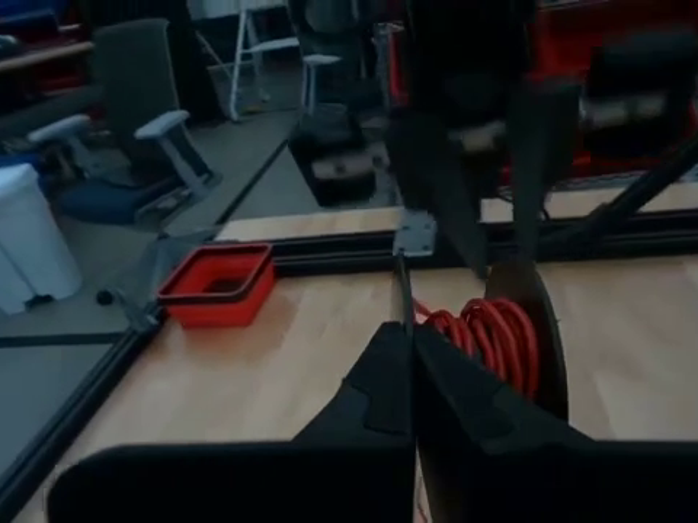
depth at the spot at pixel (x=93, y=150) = 86.6 in
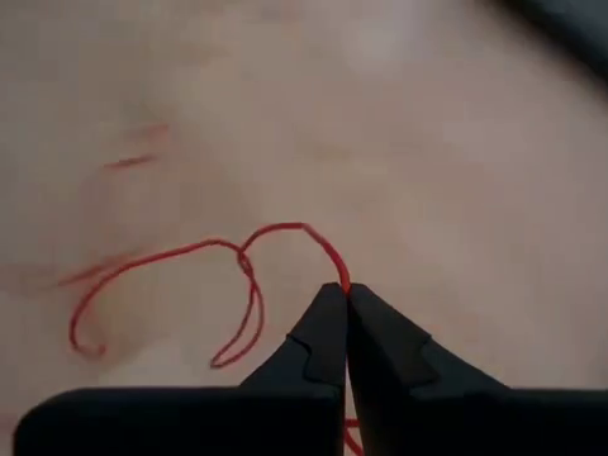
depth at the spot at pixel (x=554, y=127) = 11.4 in
